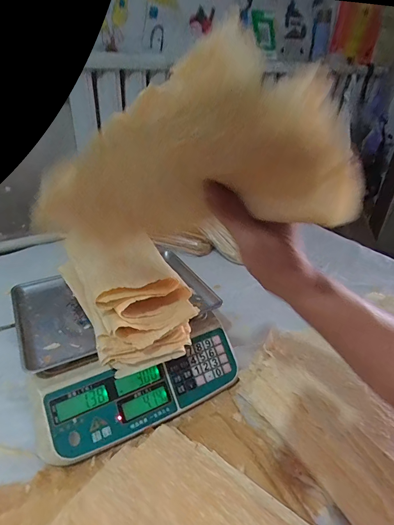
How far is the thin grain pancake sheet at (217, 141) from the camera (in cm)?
24.7
